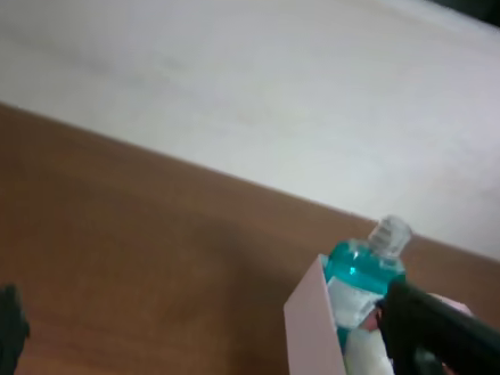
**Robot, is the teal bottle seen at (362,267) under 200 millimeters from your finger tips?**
no

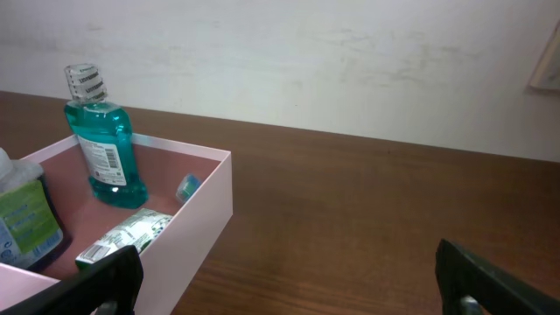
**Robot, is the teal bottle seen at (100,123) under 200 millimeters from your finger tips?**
no

